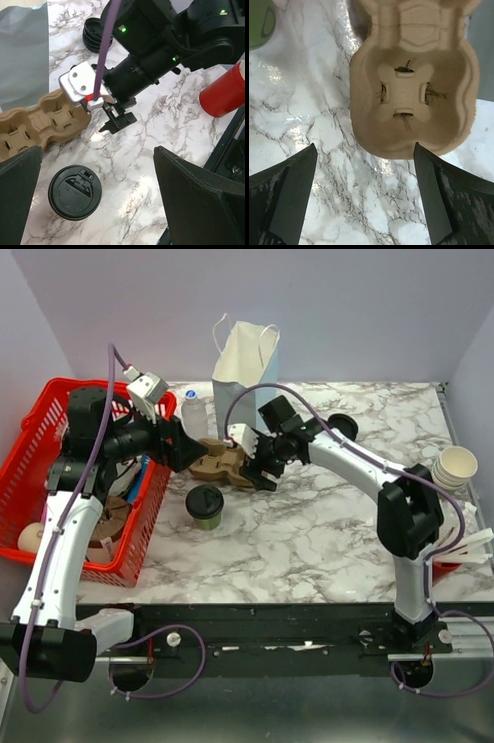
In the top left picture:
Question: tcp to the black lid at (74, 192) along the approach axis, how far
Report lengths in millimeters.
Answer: 45 millimeters

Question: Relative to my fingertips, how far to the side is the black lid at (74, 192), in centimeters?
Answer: 4.4 centimeters to the left

